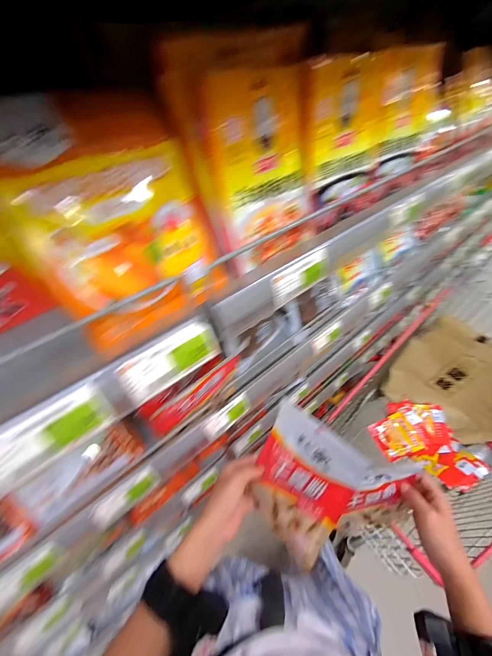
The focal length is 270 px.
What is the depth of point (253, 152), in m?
0.24
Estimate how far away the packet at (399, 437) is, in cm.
95.0
